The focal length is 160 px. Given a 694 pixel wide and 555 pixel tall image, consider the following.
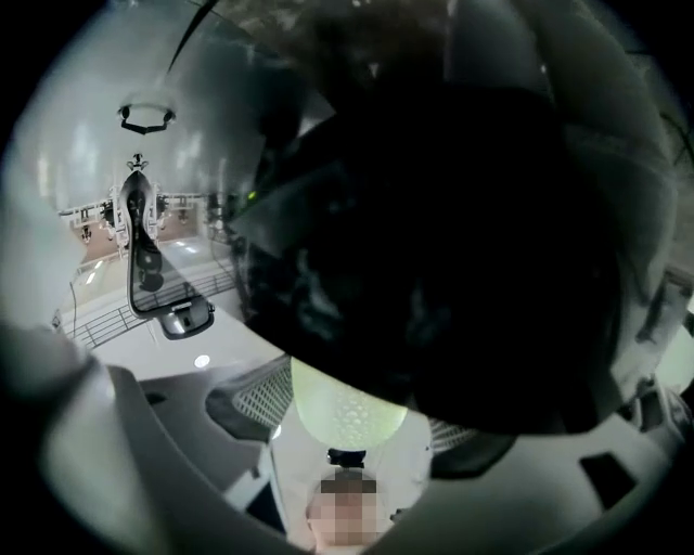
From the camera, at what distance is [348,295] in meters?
0.073

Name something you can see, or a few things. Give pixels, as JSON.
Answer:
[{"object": "pale green cup", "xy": [344, 410]}]
